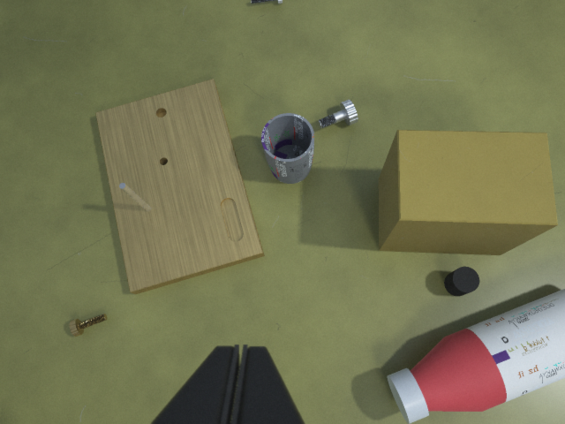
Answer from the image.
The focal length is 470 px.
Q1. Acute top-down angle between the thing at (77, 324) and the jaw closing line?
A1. 21 deg.

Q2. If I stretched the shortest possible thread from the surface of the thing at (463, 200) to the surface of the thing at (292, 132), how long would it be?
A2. 50mm.

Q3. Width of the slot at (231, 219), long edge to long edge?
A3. 11mm.

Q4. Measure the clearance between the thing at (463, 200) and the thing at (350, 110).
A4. 47mm.

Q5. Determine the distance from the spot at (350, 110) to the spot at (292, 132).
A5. 48mm.

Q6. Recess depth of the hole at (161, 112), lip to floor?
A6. 7mm.

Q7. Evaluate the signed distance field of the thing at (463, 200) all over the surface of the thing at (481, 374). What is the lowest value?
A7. 36mm.

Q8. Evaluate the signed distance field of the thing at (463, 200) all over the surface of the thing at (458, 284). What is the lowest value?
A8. 13mm.

